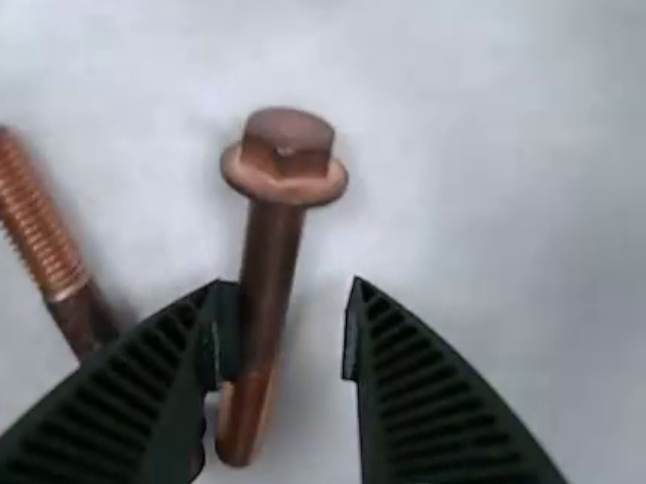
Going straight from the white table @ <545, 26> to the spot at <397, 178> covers 3.6 cm.
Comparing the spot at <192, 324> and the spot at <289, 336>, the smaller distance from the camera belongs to the spot at <192, 324>.
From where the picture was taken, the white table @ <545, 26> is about 11.8 cm away.
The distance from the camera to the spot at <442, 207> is 13.3 cm.
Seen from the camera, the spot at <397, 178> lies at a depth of 12.9 cm.
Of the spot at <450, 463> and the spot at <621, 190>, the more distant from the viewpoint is the spot at <621, 190>.
